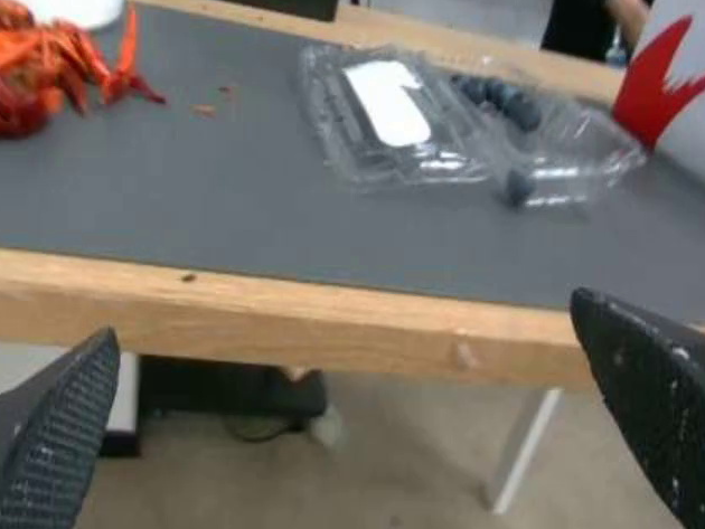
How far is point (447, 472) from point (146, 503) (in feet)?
2.287

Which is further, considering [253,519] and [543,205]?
[253,519]

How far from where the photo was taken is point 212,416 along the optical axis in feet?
4.016

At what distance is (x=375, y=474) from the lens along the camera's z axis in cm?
124.9

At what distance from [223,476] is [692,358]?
44.43 inches

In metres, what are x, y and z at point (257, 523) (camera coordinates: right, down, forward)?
(-0.193, 0.394, 1.065)

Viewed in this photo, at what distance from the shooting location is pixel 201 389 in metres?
1.205

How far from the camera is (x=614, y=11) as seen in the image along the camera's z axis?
6.638 ft

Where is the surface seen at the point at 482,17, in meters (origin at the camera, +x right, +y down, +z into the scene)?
(0.708, -1.024, 3.128)

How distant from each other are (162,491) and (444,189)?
2.965 ft

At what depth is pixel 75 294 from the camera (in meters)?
0.200

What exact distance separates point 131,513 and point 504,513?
2.721 feet

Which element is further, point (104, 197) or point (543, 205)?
point (543, 205)

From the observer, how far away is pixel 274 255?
251 mm

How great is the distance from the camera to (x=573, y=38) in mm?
2131

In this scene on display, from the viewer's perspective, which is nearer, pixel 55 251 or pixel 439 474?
pixel 55 251

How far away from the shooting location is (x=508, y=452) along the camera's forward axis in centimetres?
124.0

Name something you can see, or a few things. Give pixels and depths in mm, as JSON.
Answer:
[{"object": "container", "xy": [459, 124], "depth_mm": 389}]
